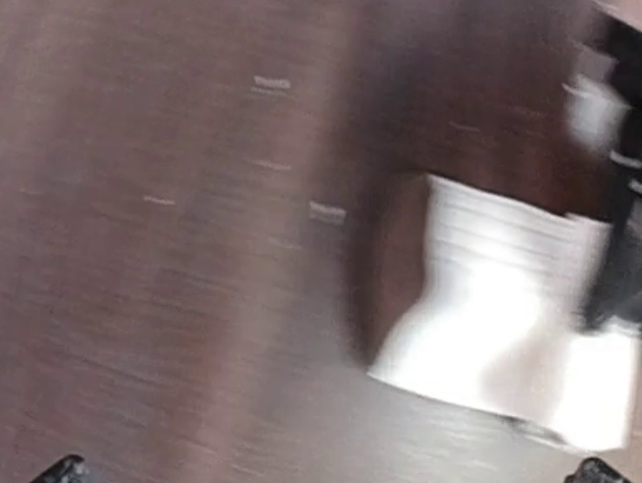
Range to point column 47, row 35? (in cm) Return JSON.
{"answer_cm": 17}

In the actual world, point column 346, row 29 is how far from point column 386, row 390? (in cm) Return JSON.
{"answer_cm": 13}

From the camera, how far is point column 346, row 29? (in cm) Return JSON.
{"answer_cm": 19}

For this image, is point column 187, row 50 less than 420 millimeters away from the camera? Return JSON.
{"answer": true}

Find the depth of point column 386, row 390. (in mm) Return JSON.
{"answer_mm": 192}

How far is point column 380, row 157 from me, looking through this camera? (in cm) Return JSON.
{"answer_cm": 19}

